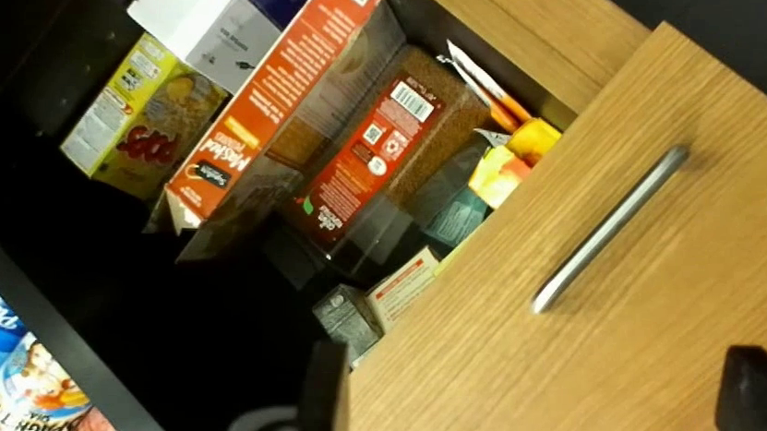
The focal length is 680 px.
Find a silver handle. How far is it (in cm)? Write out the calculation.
Location: (674, 157)
Endpoints: (533, 310), (685, 145)
Size in the image = √((685 - 533)² + (310 - 145)²) = 224 px
Physical size ≈ 9.9 cm
Distance = focal length · physical size / size in the image = 680 · 9.9 / 224 = 30.1 cm
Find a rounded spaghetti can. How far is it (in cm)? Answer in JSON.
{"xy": [29, 406], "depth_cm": 48.2}
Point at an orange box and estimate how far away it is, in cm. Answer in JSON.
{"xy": [284, 118], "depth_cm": 49.2}
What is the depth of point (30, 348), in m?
0.479
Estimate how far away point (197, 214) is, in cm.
50.3
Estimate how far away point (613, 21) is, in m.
0.356
